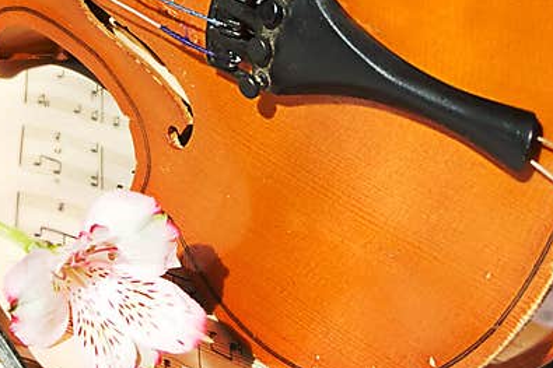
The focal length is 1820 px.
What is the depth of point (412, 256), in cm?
56.8
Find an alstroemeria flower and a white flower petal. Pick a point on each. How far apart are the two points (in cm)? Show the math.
Alstroemeria flower: at (108, 291), depth ≈ 61.5 cm
White flower petal: at (132, 323), depth ≈ 61.2 cm
Gap across the image ≈ 1.3 cm
Depth gap = 61.5 − 61.2 = 0.3 cm
Straight-line distance = √(gap across the image² + depth gap²) = √(1.3² + 0.3²) = 1.3 cm
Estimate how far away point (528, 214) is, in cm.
53.8
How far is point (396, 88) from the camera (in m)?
0.554
